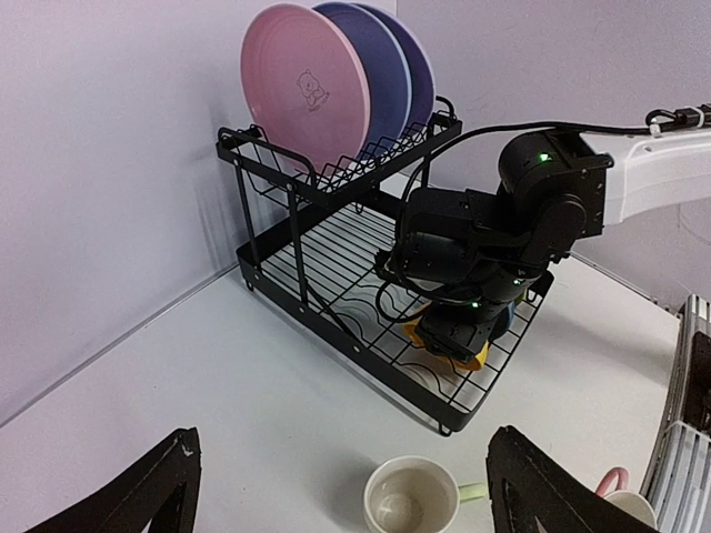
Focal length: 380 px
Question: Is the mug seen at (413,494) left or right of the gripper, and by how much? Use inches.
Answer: Right 2.8 in.

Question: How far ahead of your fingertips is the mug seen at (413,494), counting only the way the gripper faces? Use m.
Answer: 0.144 m.

